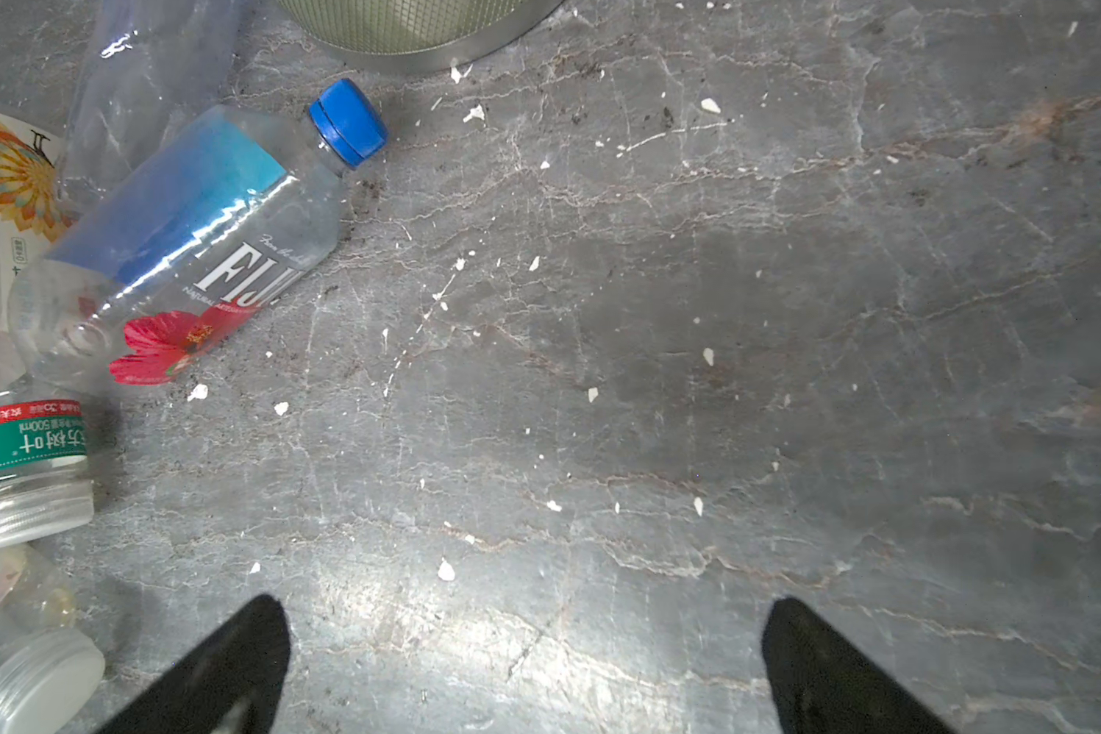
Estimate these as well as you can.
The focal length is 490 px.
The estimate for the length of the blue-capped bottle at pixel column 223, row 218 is 17.8 cm.
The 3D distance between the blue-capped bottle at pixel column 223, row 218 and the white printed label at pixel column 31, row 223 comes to 13.6 cm.
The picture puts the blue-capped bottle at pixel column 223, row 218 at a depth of 20.1 cm.
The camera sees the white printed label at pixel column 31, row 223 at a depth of 24.9 cm.
